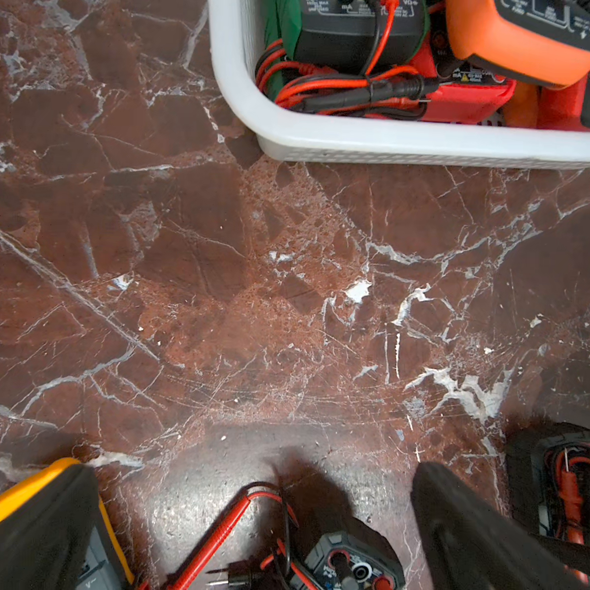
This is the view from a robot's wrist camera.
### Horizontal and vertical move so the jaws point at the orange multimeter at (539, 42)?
13.5 centimeters right, 11.7 centimeters up

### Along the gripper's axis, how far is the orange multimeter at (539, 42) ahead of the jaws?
approximately 12.7 centimeters

